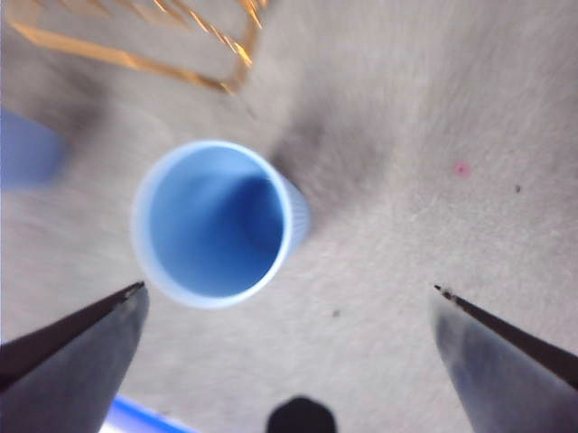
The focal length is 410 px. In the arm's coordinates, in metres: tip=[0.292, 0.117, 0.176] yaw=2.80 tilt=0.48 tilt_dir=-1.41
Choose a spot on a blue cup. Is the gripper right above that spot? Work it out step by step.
Blue cup: pixel (219, 220)
Spot straight below the gripper: (349, 261)
Gap right in the image: about -0.082 m
Gap up in the image: about 0.028 m
Image right, in the arm's axes = (cos(yaw), sin(yaw)) = (cos(2.80), sin(2.80)) = (-0.942, 0.335)
Image up, in the arm's axes = (-sin(yaw), cos(yaw)) = (-0.335, -0.942)
Move = gap right * image right + gap up * image up = -0.082 * (-0.942, 0.335) + 0.028 * (-0.335, -0.942) = (0.068, -0.054) m
Target = tip + move = (0.292, 0.117) + (0.068, -0.054) = (0.360, 0.063) m
Distance to move = sqrt(0.068^2 + (-0.054)^2) = 0.087 m
Lined up (within 0.02 m)? 0.087 >= 0.02, so no
